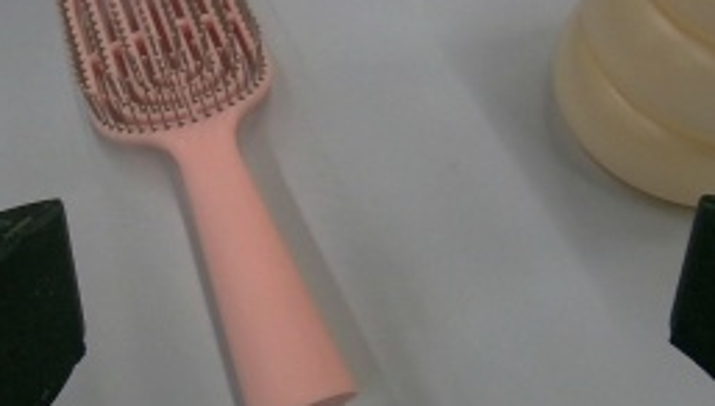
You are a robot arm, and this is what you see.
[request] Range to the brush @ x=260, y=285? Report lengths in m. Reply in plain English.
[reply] 0.171 m from the camera.
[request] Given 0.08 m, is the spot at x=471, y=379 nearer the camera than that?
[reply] no
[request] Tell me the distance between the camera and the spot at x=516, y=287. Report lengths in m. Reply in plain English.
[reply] 0.202 m or so.
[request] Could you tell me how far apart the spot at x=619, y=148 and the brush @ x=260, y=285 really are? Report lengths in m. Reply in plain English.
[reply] It comes to 0.128 m.
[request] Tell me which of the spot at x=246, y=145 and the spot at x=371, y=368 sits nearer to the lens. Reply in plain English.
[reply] The closer one is the spot at x=371, y=368.
